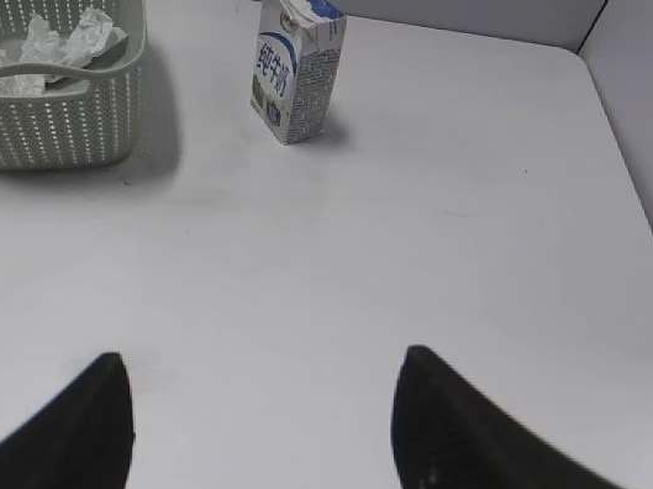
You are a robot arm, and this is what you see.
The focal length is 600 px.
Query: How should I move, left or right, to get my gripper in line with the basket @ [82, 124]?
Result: left
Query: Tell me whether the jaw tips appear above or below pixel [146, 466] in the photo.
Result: above
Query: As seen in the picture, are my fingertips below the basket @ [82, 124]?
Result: yes
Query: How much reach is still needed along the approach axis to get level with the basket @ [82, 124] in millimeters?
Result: 346 millimetres
